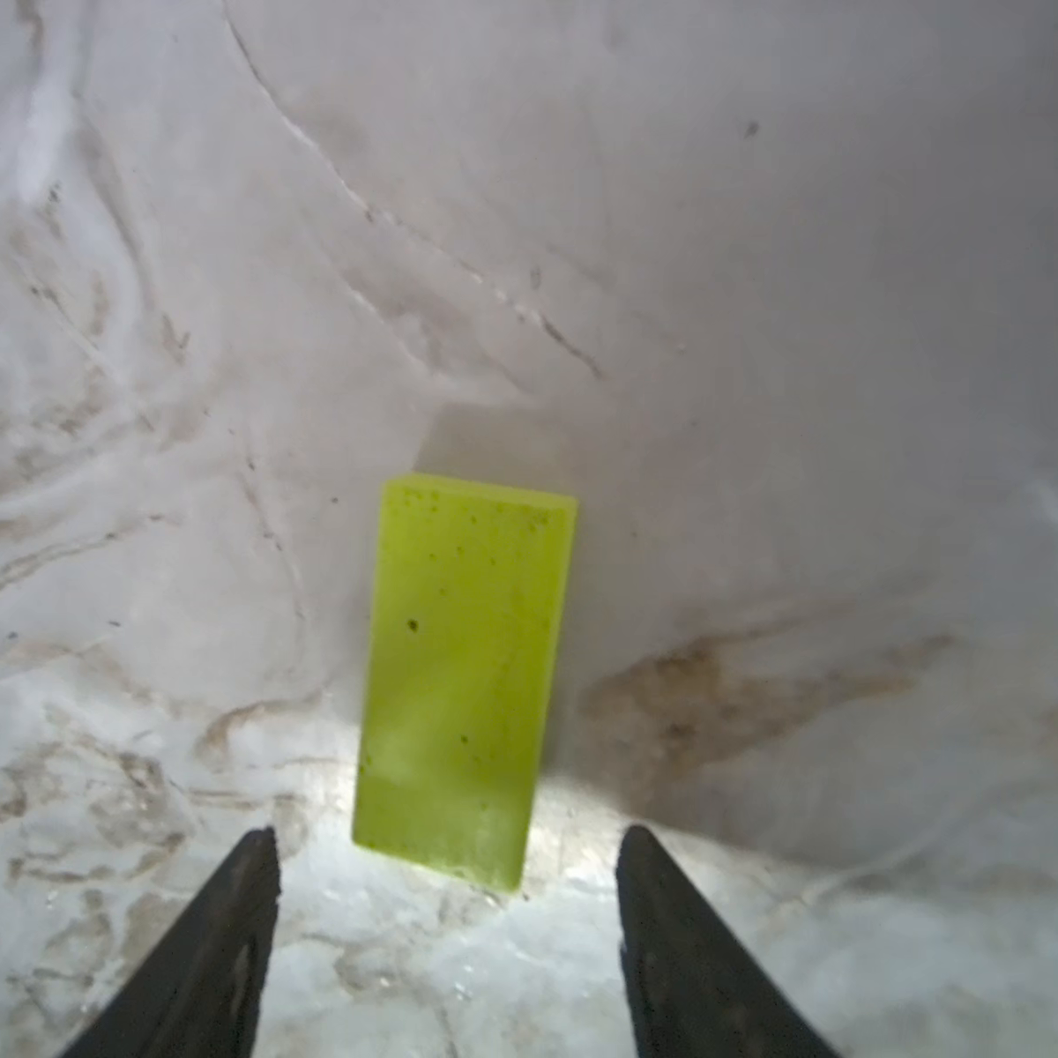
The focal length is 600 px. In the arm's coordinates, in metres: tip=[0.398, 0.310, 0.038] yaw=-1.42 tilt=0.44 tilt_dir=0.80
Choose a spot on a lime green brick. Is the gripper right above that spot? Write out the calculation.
Lime green brick: pixel (463, 680)
Going straight down, the gripper lands at: (452, 862)
Gap right in the picture ~ 0.001 m
Gap up in the picture ~ 0.028 m
Picture right, in the arm's axes = (cos(yaw), sin(yaw)) = (cos(-1.42), sin(-1.42)) = (0.150, -0.989)
Picture up, in the arm's axes = (-sin(yaw), cos(yaw)) = (0.989, 0.150)
Move = gap right * picture right + gap up * picture up = 0.001 * (0.150, -0.989) + 0.028 * (0.989, 0.150) = (0.028, 0.003) m
Goal = tip + move = (0.398, 0.310) + (0.028, 0.003) = (0.426, 0.313) m
Length of the move = sqrt(0.028**2 + 0.003**2) = 0.028 m
Lined up (within 0.02 m)? 0.028 >= 0.02, so no
